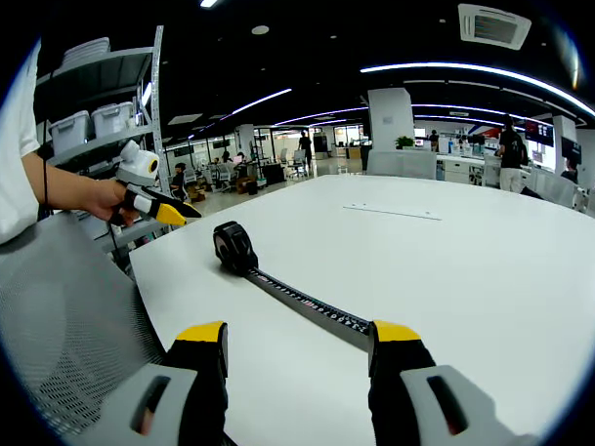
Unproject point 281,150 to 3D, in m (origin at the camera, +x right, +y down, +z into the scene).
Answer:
(-0.411, -1.895, 5.198)

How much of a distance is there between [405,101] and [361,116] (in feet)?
4.392

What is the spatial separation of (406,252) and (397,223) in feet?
0.456

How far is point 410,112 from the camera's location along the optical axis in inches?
166.85

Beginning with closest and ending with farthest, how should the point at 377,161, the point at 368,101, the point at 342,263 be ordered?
the point at 342,263
the point at 377,161
the point at 368,101

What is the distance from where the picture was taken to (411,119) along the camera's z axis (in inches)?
168.63

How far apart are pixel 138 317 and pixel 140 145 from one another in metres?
1.465

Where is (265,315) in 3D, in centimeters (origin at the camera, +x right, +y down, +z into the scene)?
(-4.2, 12.0, 24.8)

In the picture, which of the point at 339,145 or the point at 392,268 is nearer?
the point at 392,268

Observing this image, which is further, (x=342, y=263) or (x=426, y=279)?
(x=342, y=263)

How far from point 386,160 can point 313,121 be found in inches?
180.01

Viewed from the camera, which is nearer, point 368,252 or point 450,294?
point 450,294

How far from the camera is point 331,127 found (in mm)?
5047

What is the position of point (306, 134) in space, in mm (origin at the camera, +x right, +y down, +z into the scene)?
(224, -2313, 5044)

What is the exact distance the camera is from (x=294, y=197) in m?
0.823

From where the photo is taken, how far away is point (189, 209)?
1.213 ft

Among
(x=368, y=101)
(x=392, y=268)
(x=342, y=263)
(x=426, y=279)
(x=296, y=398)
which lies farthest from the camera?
(x=368, y=101)

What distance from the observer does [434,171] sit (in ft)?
2.995

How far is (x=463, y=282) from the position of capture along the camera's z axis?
0.228 meters

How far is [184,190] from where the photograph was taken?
13.424 ft

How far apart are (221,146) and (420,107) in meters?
6.053

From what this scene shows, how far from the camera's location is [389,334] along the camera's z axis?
80 mm

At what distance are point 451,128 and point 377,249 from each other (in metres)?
6.969
